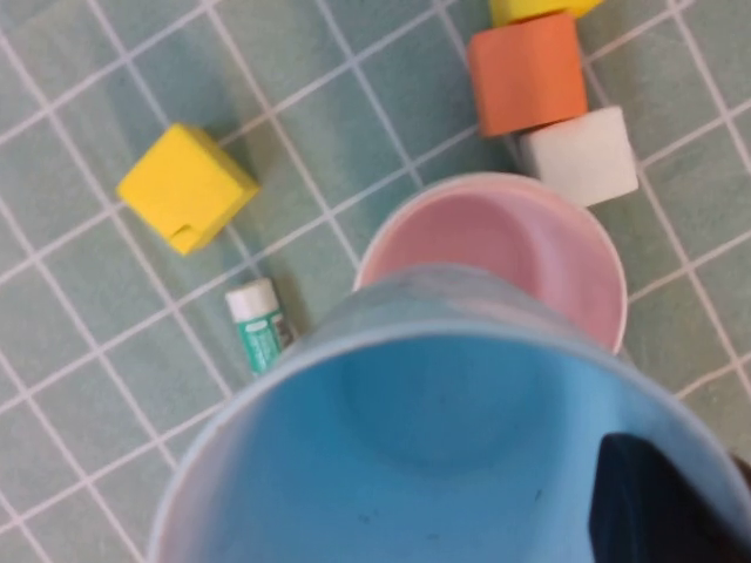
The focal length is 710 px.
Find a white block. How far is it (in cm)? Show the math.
Pixel: (581, 156)
Endpoints: (568, 121), (595, 203)
Span in pixels = sqrt((595 - 568)^2 + (203 - 121)^2) = 86 px
Real span ≈ 3.2 cm
Distance from the camera = focal length * real span / span in pixels = 710 * 3.2 / 86 = 26.4 cm
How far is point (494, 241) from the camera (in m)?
0.282
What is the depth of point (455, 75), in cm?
28.9
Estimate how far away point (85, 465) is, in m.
0.324
